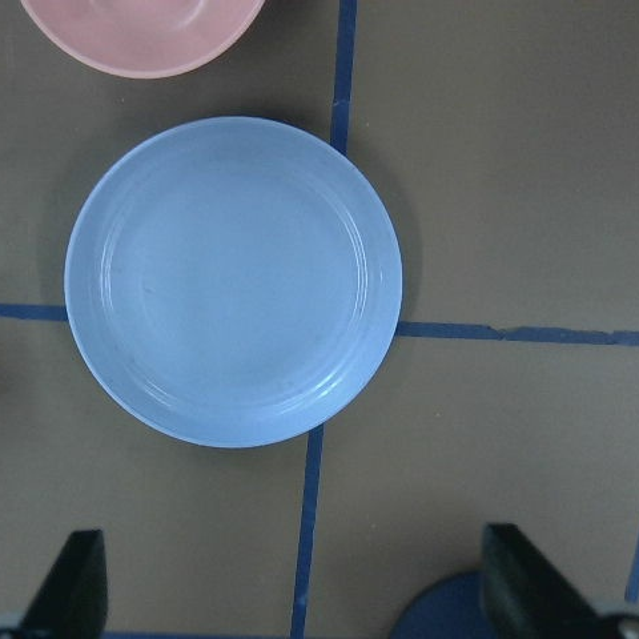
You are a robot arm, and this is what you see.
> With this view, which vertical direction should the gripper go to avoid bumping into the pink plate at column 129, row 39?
Down
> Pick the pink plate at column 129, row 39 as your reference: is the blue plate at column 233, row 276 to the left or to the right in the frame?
Right
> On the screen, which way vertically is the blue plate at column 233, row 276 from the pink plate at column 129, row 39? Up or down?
Down
